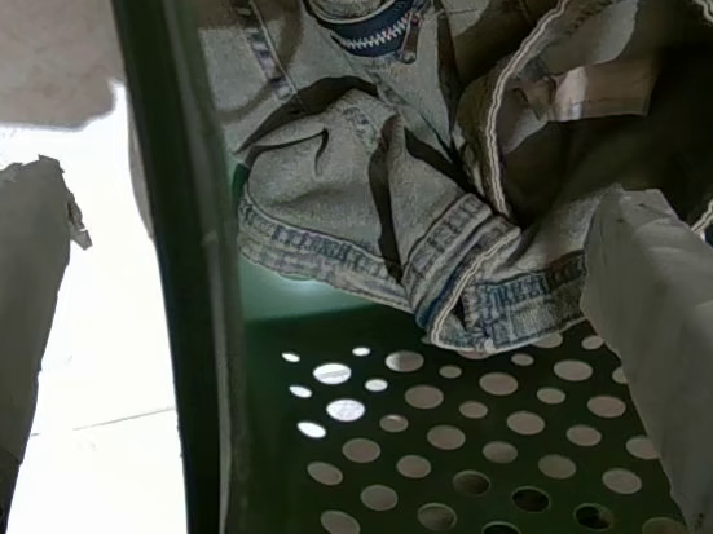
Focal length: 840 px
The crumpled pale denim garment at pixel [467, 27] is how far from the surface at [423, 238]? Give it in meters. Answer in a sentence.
I'd say 0.092 m.
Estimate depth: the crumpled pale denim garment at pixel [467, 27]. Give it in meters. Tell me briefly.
Close to 0.361 m.
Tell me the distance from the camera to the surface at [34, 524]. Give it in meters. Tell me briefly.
0.470 m from the camera.
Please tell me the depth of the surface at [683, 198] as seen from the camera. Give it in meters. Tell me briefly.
Maybe 0.331 m.
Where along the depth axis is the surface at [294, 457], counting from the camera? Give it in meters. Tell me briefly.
0.342 m.
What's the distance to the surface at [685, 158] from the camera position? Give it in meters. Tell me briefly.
0.342 m.
